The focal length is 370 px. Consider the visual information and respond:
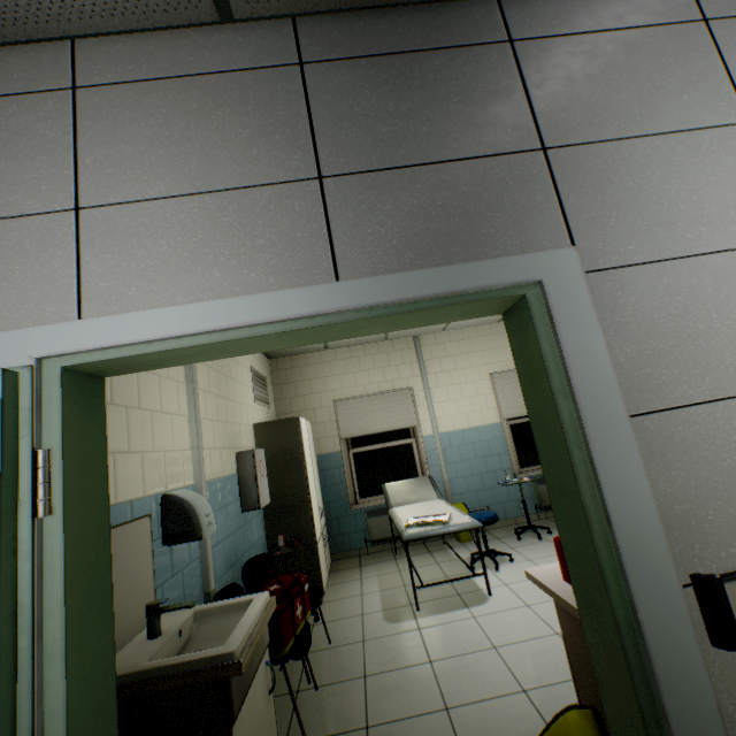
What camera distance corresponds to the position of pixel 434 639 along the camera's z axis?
3.04 m

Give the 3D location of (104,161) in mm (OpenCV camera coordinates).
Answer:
(-906, -708, 1263)

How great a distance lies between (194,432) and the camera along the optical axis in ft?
9.09

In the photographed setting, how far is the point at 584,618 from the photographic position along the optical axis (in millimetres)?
1174

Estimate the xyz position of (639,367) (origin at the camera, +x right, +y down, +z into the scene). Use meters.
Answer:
(0.87, 0.00, 1.18)

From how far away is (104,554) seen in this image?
1158 millimetres

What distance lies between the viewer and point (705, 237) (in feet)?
4.21

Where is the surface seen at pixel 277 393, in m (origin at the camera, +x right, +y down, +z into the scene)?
(-1.50, 0.43, 6.12)

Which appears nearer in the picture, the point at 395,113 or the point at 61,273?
the point at 61,273

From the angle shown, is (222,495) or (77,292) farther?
(222,495)

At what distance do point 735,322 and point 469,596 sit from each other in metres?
3.48

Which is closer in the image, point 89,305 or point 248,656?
point 89,305

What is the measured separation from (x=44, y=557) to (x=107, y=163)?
49.0 inches

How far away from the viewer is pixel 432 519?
3967mm

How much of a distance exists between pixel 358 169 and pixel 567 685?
3.12 metres

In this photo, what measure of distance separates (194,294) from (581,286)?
1.25m

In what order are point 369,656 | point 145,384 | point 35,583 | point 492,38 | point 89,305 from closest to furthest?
1. point 35,583
2. point 89,305
3. point 492,38
4. point 145,384
5. point 369,656

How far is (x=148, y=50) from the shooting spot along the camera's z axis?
4.46ft

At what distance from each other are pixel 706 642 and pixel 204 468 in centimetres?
282

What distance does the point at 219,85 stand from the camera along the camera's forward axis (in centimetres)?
134

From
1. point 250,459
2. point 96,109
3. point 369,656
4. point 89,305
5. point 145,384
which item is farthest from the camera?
point 250,459

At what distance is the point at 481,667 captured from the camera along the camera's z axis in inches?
102

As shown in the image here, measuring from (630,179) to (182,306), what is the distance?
1.60 meters
